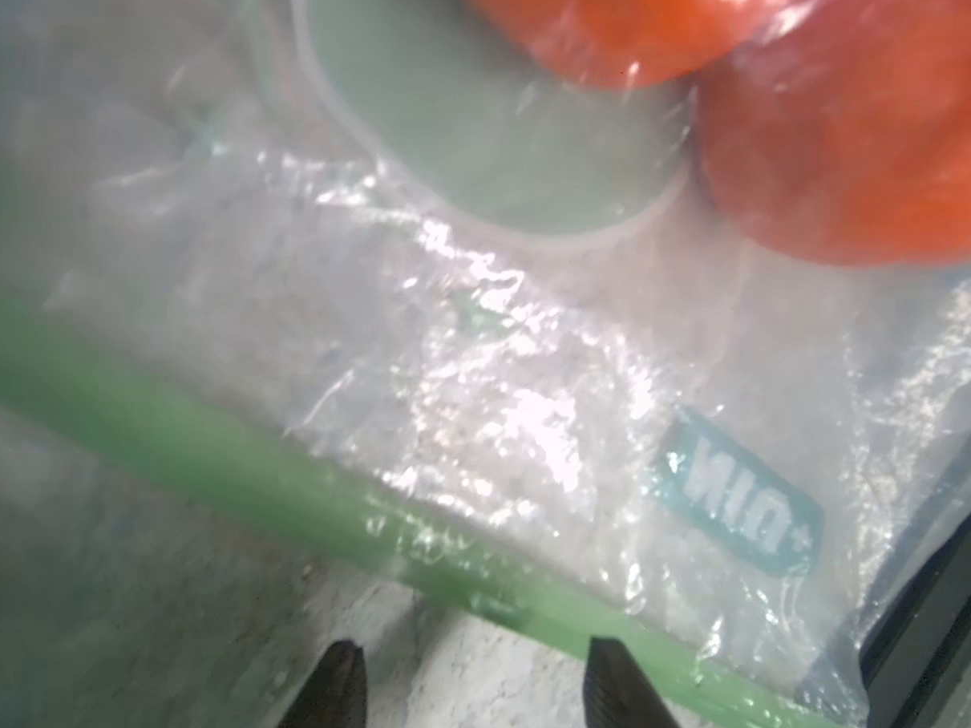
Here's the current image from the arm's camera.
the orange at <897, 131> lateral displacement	right: 0.070 m
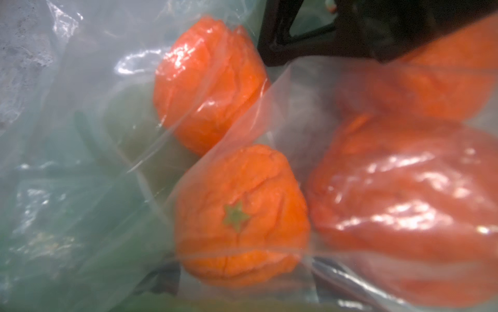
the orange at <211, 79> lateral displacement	left: 0.017 m
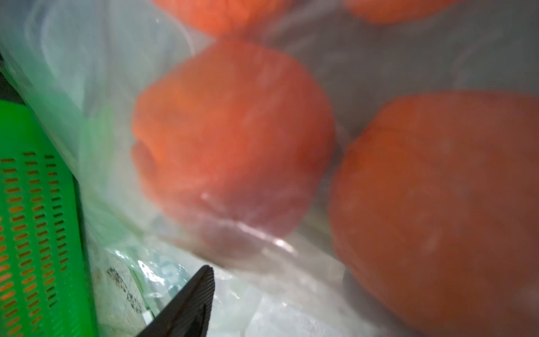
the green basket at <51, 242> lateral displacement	left: 0.199 m
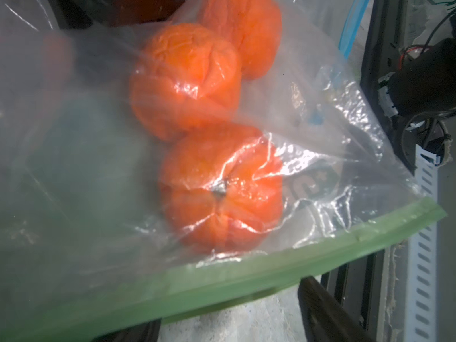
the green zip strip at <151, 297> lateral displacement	left: 0.032 m
